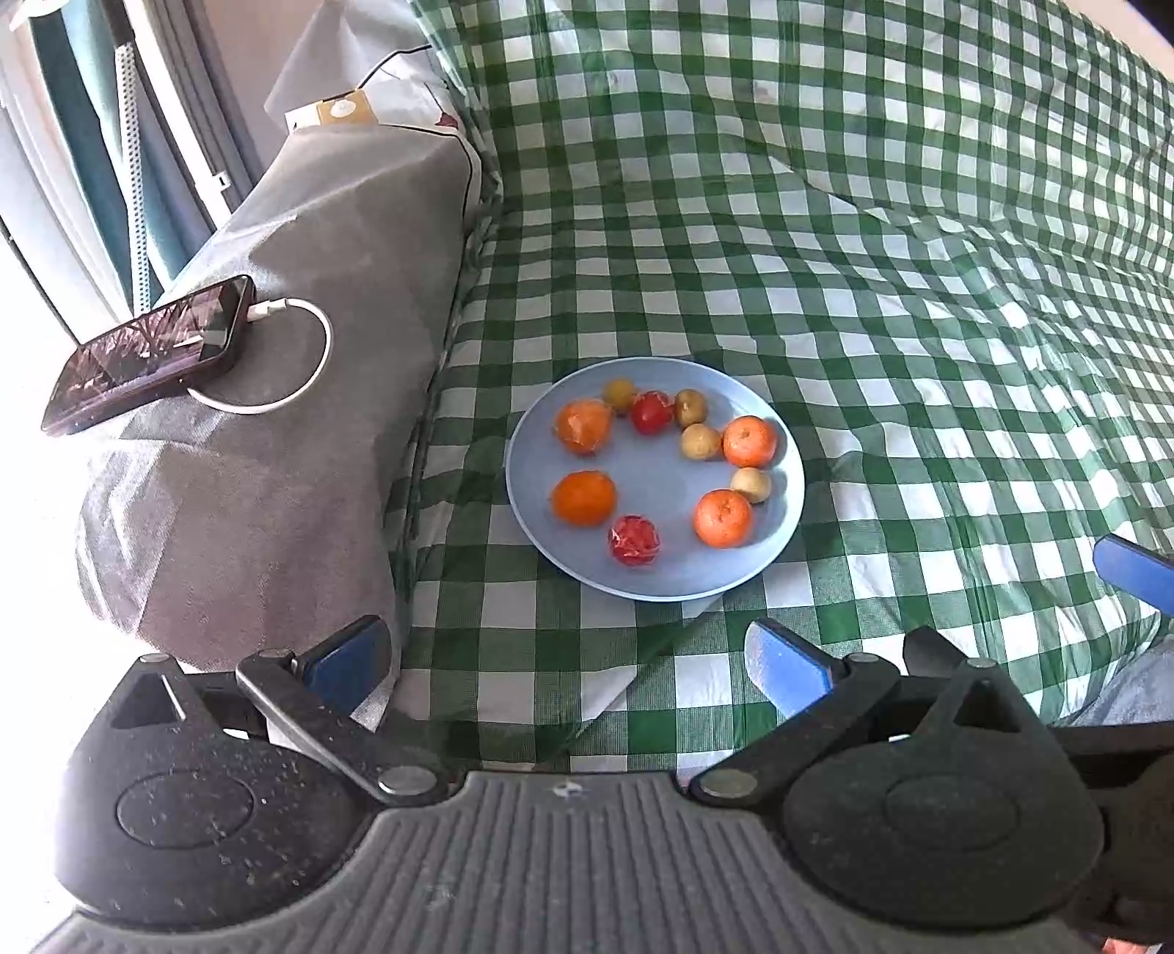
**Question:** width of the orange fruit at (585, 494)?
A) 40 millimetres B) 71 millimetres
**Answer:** A) 40 millimetres

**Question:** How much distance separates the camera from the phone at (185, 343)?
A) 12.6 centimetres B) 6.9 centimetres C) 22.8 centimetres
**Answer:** C) 22.8 centimetres

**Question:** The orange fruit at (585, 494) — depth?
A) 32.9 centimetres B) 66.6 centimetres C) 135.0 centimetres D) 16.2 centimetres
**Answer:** A) 32.9 centimetres

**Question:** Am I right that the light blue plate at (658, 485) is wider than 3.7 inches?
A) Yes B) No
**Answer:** A) Yes

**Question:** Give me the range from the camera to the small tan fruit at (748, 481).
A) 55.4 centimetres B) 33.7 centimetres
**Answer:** B) 33.7 centimetres

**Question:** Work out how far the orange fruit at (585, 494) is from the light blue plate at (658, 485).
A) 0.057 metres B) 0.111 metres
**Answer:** A) 0.057 metres

